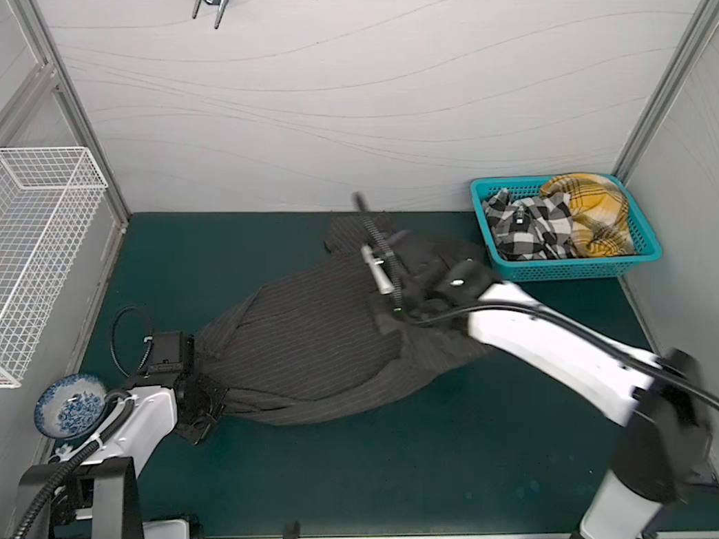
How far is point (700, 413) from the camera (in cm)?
47.5
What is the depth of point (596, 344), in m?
0.499
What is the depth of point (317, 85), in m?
1.006
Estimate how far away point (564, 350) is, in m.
0.509
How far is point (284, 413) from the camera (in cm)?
90.2
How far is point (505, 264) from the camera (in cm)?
103.9
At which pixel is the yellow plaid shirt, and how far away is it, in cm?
(604, 228), 108.8 cm
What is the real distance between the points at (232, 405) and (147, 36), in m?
0.697
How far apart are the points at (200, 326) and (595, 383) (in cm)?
75.0
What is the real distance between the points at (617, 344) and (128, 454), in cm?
49.2
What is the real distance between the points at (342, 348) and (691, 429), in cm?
60.6
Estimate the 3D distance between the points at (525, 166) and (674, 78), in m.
0.330
